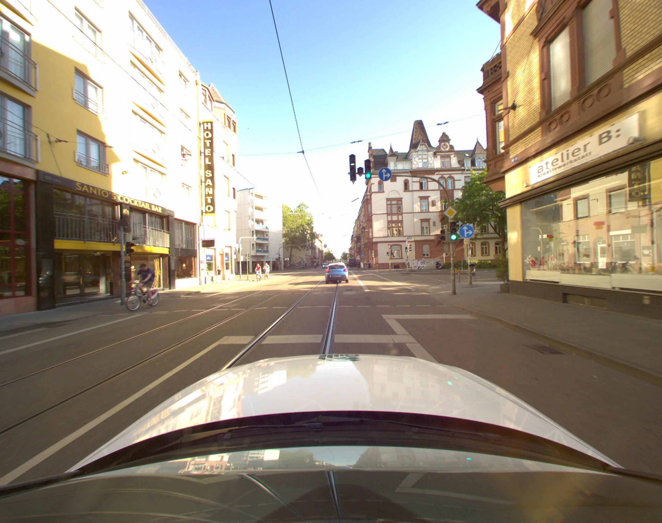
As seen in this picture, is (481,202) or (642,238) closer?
(642,238)

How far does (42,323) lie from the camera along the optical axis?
7.45 metres

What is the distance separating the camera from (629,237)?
19.6ft

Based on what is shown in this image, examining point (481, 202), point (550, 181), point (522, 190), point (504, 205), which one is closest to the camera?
point (550, 181)

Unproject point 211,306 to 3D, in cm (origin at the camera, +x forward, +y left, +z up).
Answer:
(972, 486, -179)

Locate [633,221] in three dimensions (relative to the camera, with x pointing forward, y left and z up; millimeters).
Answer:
(5880, -7069, 915)

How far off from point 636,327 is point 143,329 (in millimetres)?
10758

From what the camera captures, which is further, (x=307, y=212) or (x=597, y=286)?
(x=307, y=212)

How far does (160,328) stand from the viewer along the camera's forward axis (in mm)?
6406

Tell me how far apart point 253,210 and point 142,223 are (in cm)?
4035

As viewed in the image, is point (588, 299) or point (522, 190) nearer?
point (588, 299)

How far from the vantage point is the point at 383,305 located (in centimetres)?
885

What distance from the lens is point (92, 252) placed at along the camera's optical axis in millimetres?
12864

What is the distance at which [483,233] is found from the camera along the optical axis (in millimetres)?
42942

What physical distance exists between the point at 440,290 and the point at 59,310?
16088 mm

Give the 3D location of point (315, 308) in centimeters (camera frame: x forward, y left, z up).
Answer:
(839, 70, -163)

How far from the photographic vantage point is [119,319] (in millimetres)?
7958

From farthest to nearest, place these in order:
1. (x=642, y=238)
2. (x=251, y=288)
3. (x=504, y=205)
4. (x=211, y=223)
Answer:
(x=211, y=223) → (x=251, y=288) → (x=504, y=205) → (x=642, y=238)

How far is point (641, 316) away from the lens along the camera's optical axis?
5140 mm

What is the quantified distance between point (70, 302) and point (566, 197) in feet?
60.7

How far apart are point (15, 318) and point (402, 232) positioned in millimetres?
42423

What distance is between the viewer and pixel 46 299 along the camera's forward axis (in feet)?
31.2

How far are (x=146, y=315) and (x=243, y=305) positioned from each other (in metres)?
3.04
